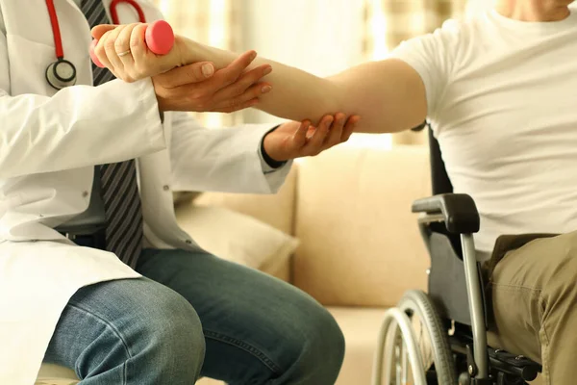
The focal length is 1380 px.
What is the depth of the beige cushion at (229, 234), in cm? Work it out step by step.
Edges: (176, 213), (293, 252)
Physical size ≈ 29.3 cm
Size in the image = √((293 - 176)² + (252 - 213)²) = 123 px
Distance from the camera = focal length × physical size / size in the image = 1380 × 29.3 / 123 = 328.7 cm
